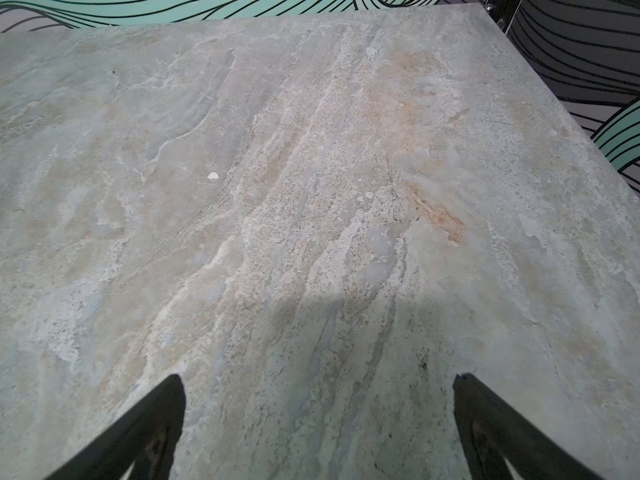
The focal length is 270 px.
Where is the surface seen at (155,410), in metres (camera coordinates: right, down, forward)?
(-0.050, 0.048, 0.080)

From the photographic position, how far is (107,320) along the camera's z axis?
15.6 centimetres

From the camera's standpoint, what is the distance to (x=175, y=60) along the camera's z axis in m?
0.287

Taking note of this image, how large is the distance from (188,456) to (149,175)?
0.180 meters

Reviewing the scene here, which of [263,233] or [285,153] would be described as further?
[285,153]

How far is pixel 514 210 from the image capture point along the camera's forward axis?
19.6cm

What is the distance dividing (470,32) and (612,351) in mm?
328

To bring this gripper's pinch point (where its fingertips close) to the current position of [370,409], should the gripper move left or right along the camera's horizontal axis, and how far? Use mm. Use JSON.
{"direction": "right", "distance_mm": 27}

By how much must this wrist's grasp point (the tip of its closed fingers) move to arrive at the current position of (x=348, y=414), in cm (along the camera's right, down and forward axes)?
(1.5, 3.2, 4.1)

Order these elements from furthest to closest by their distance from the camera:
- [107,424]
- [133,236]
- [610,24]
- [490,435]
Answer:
[610,24] > [133,236] > [107,424] > [490,435]

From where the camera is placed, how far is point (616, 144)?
0.244m

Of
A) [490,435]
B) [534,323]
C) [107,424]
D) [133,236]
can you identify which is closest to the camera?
[490,435]

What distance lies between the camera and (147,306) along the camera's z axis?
16.0 centimetres

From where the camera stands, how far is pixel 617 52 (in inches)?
9.50

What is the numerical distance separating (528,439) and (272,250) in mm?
144

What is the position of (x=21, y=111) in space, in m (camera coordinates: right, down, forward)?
(-0.281, -0.112, 0.246)

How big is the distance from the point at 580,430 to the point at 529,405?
0.077ft

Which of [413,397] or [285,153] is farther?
[285,153]

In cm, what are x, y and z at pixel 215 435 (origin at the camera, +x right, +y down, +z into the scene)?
(-5.1, 8.9, 13.1)

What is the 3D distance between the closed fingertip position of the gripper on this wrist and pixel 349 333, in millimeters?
62

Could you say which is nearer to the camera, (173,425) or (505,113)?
(173,425)

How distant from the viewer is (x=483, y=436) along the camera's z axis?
0.272 ft

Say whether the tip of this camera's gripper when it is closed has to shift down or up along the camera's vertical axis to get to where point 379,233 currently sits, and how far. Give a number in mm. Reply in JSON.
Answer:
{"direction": "up", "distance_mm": 54}

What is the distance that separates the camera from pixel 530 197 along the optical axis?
0.662 feet

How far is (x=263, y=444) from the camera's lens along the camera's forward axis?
13.0cm

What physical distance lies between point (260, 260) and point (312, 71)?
0.203 meters

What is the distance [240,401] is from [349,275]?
8.8cm
